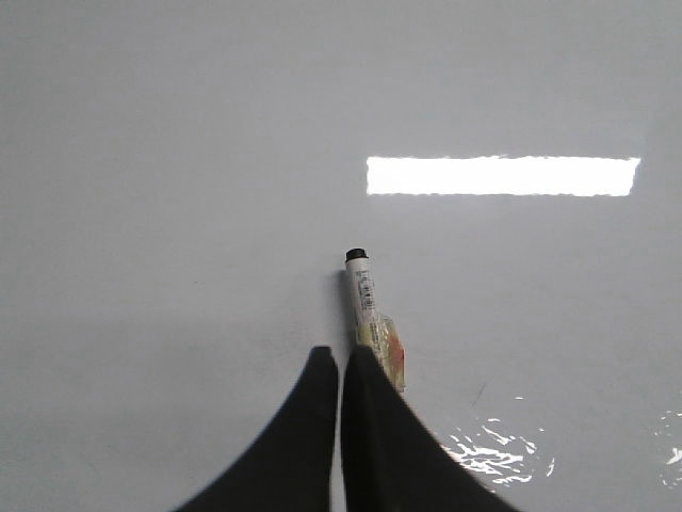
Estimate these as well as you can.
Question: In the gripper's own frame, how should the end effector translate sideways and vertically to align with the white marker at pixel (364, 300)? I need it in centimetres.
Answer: 1.8 centimetres right; 8.3 centimetres down

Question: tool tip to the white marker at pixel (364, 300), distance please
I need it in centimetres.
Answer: Approximately 21.6 centimetres

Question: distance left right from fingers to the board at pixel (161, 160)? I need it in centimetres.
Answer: 12.7 centimetres left

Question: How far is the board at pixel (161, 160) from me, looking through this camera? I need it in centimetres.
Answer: Approximately 38.4 centimetres

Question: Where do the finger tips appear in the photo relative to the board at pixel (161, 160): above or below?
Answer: Below

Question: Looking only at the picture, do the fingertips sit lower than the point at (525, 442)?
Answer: No

